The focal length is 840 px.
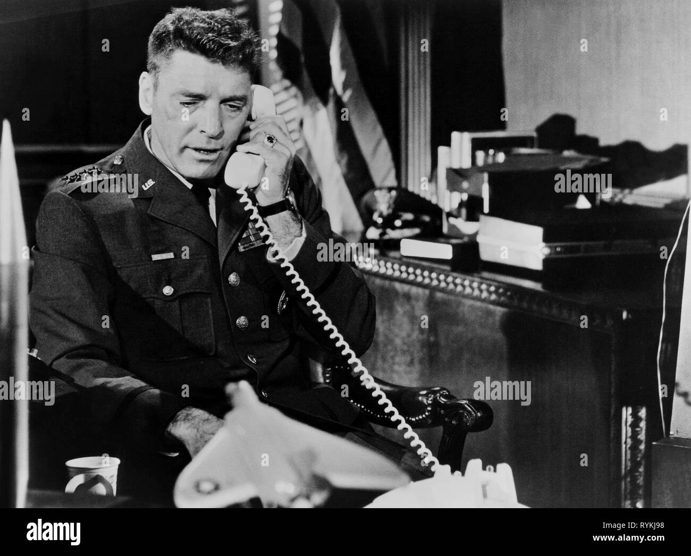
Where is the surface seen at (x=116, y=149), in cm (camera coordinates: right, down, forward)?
(-71, -40, 260)

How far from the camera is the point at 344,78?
2.64 meters

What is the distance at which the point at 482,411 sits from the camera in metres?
2.47

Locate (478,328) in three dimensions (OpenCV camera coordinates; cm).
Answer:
(42, 16, 266)

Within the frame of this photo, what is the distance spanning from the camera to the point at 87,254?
7.84 ft

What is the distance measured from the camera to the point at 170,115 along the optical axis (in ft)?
8.16

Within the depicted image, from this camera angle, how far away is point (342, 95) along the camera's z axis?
264cm

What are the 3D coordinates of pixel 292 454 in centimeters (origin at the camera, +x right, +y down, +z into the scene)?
(-16, 53, 251)

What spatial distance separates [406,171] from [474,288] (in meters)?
0.43

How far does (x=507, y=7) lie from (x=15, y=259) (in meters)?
1.72

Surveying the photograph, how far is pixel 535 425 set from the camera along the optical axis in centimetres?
265

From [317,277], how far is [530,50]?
99 centimetres

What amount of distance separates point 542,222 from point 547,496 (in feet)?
2.85

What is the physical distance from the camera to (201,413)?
242cm

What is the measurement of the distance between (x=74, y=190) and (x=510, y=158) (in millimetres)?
1340

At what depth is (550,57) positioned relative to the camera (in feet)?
8.68

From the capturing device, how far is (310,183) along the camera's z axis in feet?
8.64

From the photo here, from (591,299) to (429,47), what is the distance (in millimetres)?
942
